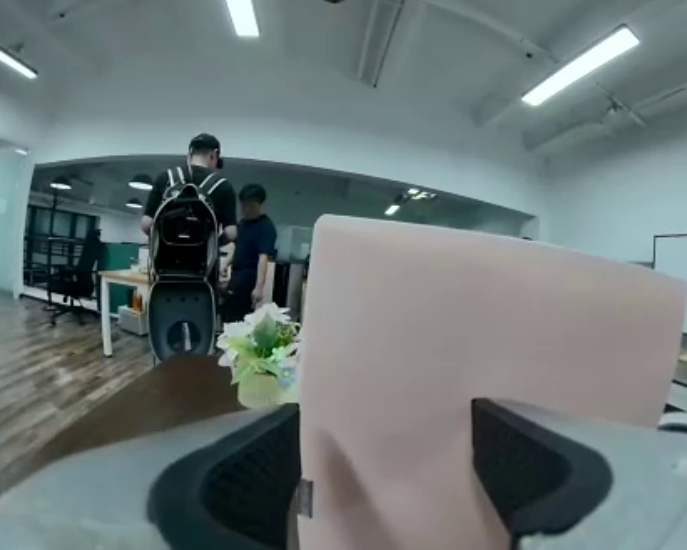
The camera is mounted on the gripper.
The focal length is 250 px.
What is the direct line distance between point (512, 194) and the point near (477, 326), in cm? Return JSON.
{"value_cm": 380}

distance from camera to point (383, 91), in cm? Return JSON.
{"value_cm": 276}

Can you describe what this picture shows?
A gripper's black-tipped jaws are around a pale pink, flat-sided object in an office-like room, with a pot of flowers and two people in the background.

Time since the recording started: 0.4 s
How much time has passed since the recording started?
0.4 seconds have passed since the recording started.

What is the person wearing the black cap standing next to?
Another person in dark clothes

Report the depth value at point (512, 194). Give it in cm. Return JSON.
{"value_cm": 292}

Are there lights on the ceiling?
Yes, there are.

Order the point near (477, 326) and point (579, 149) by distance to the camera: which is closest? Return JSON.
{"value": "point near (477, 326)"}

